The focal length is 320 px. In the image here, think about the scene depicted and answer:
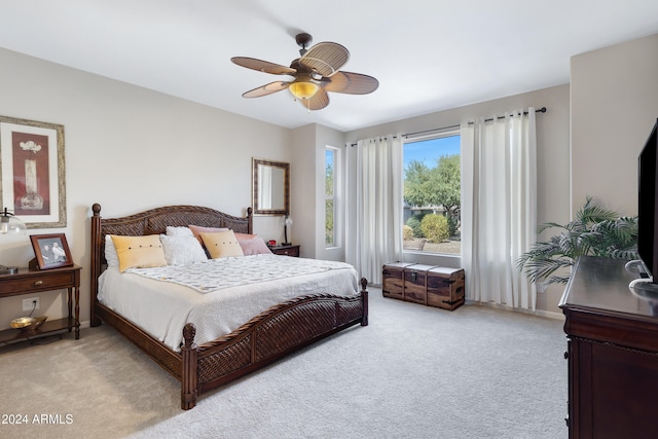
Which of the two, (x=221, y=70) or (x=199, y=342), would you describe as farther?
(x=221, y=70)

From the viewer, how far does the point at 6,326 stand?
299cm

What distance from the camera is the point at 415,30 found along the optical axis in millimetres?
2623

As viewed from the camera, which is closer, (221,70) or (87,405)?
(87,405)

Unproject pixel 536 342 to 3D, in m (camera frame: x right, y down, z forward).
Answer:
(1.97, 1.18, 3.06)

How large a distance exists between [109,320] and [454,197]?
4.52 metres

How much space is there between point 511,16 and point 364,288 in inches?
107

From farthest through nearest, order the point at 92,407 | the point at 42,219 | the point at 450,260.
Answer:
the point at 450,260 > the point at 42,219 > the point at 92,407

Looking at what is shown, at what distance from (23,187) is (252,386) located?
9.60 feet

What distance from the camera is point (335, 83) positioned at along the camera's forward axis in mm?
2695

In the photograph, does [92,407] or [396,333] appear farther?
[396,333]

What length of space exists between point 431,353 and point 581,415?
76.7 inches

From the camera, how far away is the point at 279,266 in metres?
3.37

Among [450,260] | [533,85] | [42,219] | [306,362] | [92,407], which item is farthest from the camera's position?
[450,260]

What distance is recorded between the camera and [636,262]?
1749mm

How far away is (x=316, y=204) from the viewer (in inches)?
207

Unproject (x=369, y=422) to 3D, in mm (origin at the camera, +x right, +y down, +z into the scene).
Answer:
(242, 1206, 1910)

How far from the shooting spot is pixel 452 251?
15.6 ft

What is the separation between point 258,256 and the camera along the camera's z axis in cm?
410

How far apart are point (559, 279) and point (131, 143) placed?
4.70 meters

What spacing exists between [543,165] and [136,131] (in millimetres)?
4871

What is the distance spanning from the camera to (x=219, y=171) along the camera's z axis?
4.63 m

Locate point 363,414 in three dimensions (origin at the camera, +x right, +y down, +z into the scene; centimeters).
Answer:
(21, 120, 198)
